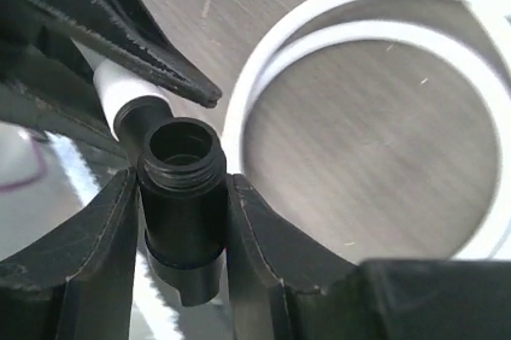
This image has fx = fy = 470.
### Determine the left-right offset of the black fitting seen at (181, 168) from the fingertips. Use m. Return JSON. Use signs: + is right.
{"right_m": 0.001}

### Determine the left-right offset of the white hose seen at (507, 234) from the fingertips. Use m. Return JSON. Count right as positive.
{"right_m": 0.190}

### How far ahead of your fingertips is the white hose seen at (507, 234), counting only the way the gripper faces, in m? Return JSON.
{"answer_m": 0.047}

